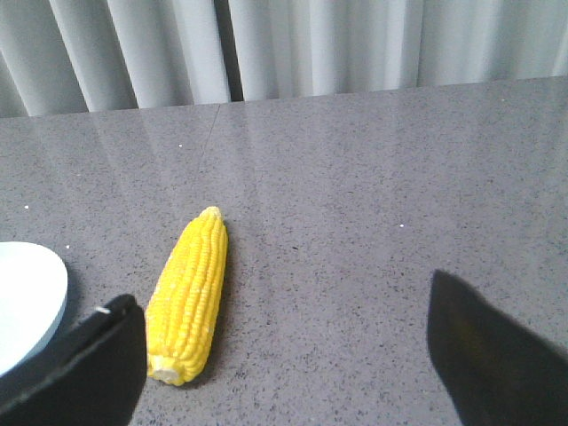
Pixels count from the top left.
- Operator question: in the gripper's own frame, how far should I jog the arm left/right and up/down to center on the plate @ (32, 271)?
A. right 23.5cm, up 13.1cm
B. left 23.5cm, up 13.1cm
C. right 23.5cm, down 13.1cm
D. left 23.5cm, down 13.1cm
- D.
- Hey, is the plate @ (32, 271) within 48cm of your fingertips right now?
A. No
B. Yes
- B.
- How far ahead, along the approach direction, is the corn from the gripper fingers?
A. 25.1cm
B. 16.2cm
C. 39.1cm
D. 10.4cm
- B.
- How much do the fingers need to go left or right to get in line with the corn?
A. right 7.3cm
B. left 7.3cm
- B.
